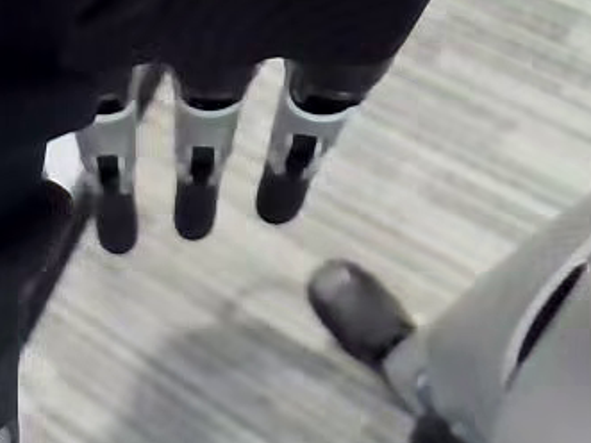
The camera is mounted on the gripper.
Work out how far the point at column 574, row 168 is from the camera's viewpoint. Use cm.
Around 61.1 cm.
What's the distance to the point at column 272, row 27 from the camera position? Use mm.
Around 74 mm.
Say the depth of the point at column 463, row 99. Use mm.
Around 631 mm.
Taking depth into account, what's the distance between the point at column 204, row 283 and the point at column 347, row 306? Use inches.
Around 6.2 in.
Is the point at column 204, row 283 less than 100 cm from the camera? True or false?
True.
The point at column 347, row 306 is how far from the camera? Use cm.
Around 56.1 cm.
